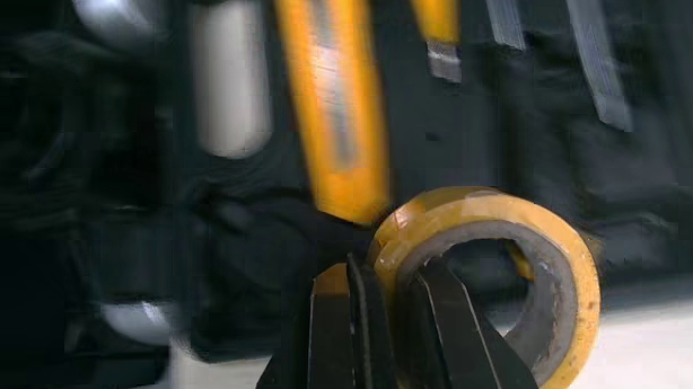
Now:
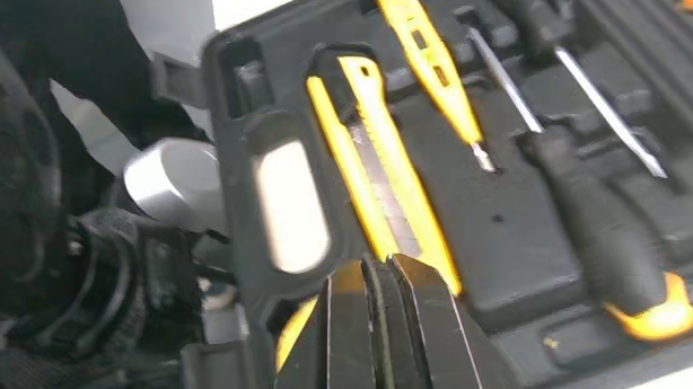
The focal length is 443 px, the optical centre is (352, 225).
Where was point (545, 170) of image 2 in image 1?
[497, 92]
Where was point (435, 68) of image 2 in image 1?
out of view
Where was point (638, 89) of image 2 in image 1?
[626, 12]
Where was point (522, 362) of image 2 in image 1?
hidden
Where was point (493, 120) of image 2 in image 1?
[461, 18]
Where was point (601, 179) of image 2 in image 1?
[551, 116]
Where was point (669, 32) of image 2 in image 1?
out of view
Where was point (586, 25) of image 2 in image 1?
out of view
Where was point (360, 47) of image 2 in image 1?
out of view
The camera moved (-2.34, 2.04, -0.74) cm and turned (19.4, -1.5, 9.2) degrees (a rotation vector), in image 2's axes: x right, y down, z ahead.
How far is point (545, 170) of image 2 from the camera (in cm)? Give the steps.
In image 1: (497, 92)
Lens distortion: small
With the camera's turn undone = (497, 92) rotated by (-19.4, 1.5, -9.2) degrees = (492, 223)
Disparity in x = 492 − 545 = -53 px
Pixels from centre = 492 − 352 = 140 px
Depth = (focal length × move right − pixels from centre × move ahead) ÷ disparity = (443 × (-2.34) − 140 × (-0.74)) ÷ (-53) = (-1036.62 − (-103.6)) ÷ (-53) = -933.02 ÷ (-53) = 17.6 cm
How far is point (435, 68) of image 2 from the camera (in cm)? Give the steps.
In image 1: out of view, so can't triangulate
Depth by eye ≈ 20.9 cm
